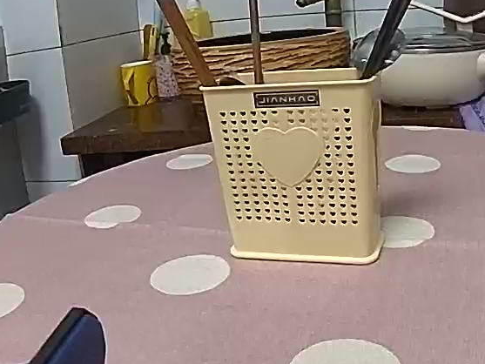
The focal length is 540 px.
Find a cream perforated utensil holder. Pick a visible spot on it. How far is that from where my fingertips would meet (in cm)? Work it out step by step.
Where the fingertips would meet: at (321, 301), depth ≈ 12.9 cm
Cream perforated utensil holder: at (291, 140), depth ≈ 42.3 cm
Forward = object depth - fingertip depth = 42.3 - 12.9 = 29.4 cm
Right of the fingertips ≈ -2.1 cm
Down from the fingertips ≈ -4.7 cm
Total distance = √(forward² + right² + down²) = √(29.4² + (-2.1)² + (-4.7)²) = 29.8 cm
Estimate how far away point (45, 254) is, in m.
0.491
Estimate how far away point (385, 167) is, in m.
0.674
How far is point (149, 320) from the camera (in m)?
0.377
